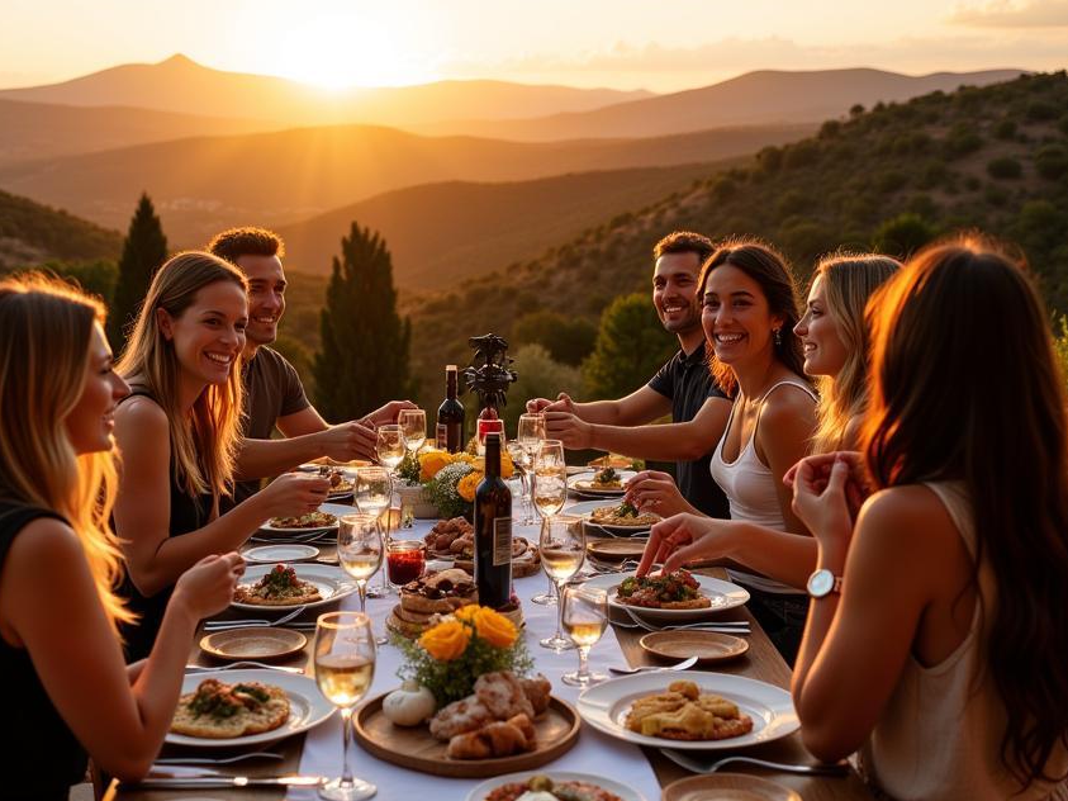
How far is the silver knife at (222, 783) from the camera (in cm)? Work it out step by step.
Opposite edges: (140, 782), (326, 782)
Physical size across the view ≈ 29.0 cm
Apparent size = 326 - 140 = 186 px
Focal length ≈ 1160 px
Distance = focal length × physical size / apparent size = 1160 × 29.0 / 186 = 180.9 cm
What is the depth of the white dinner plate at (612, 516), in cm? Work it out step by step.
Opposite edges: (564, 514), (656, 516)
Physical size across the view ≈ 30.0 cm
Apparent size = √((656 - 564)² + (516 - 514)²) = 92 px
Distance = focal length × physical size / apparent size = 1160 × 30.0 / 92 = 378.3 cm
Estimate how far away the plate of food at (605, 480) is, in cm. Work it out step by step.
Opposite edges: (567, 479), (634, 474)
Physical size across the view ≈ 24.8 cm
Apparent size = √((634 - 567)² + (479 - 474)²) = 67 px
Distance = focal length × physical size / apparent size = 1160 × 24.8 / 67 = 429.4 cm
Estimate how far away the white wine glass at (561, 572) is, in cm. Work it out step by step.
Opposite edges: (561, 514), (561, 650)
Physical size across the view ≈ 26.8 cm
Apparent size = 650 - 514 = 136 px
Distance = focal length × physical size / apparent size = 1160 × 26.8 / 136 = 228.6 cm
